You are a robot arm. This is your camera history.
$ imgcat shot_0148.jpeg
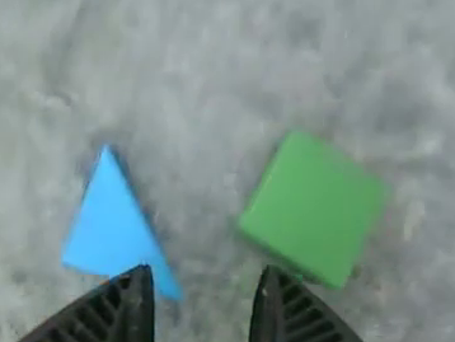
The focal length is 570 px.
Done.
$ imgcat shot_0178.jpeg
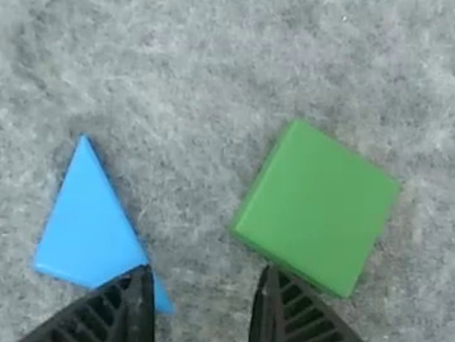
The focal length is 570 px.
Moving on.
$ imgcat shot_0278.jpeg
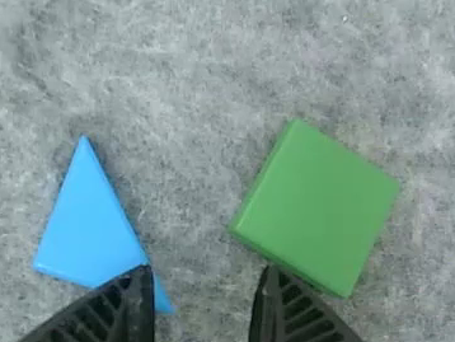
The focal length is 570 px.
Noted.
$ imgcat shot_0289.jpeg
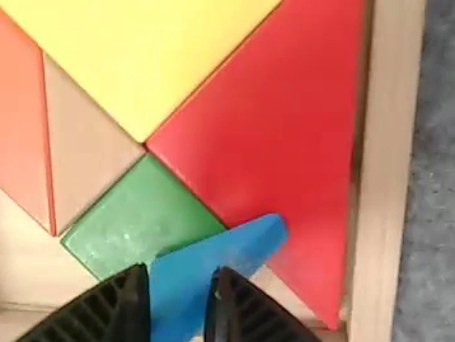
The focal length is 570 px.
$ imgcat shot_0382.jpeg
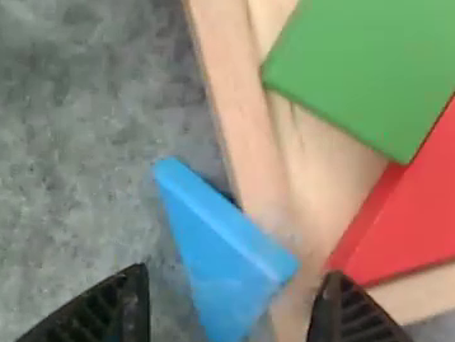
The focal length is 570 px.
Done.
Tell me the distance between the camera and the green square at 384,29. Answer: About 4.7 in
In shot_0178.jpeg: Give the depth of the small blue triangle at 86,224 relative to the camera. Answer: About 5.3 in
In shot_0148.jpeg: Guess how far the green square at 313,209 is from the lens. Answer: About 6.6 in
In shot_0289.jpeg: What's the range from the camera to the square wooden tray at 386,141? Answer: About 5.8 in
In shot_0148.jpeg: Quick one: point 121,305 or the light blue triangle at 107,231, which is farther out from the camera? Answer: The light blue triangle at 107,231
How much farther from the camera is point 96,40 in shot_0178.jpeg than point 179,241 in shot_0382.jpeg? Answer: 1.0 in
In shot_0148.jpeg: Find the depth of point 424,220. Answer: About 7.5 in
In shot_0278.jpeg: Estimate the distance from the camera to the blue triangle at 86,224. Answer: About 5.3 in
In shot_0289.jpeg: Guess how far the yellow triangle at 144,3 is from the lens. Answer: About 5.6 in
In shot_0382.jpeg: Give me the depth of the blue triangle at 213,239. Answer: About 4.8 in
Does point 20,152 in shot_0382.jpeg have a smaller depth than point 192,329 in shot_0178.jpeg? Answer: Yes
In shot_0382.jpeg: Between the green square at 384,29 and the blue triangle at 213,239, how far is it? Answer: About 2.2 in
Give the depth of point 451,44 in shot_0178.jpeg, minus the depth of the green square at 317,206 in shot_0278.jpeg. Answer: 1.4 in
